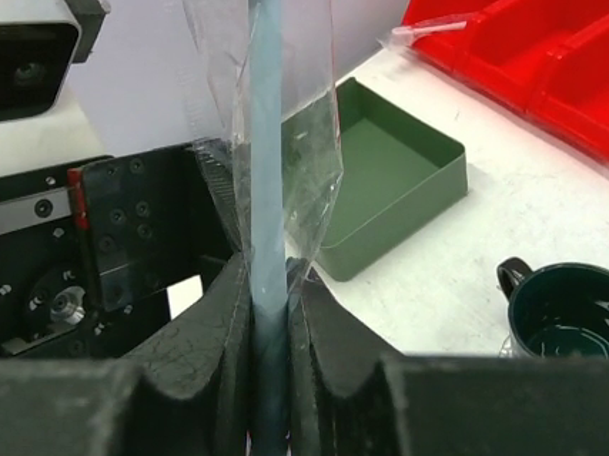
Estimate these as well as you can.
| straight-line distance the green tray seen at (390,183) to the pale stick seen at (432,29) | 24.2 cm |
| the pale stick seen at (432,29) camera range | 73.4 cm |
| less depth (the red bin seen at (568,47) vs point (90,315)) | point (90,315) |
| 3D distance between point (180,93) and the toothbrush seen at (268,188) | 67.0 cm |
| the green tray seen at (390,183) depth from viewpoint | 64.0 cm |
| Distance (point (90,315), the red bin seen at (568,47)) | 57.5 cm |
